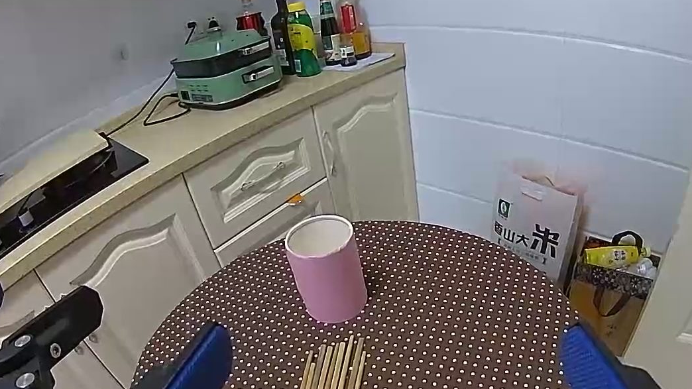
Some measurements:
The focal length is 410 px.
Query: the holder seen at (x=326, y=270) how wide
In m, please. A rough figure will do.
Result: 0.08 m
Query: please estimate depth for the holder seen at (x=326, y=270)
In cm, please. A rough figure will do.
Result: 43 cm
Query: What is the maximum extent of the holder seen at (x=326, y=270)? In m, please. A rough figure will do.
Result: 0.13 m
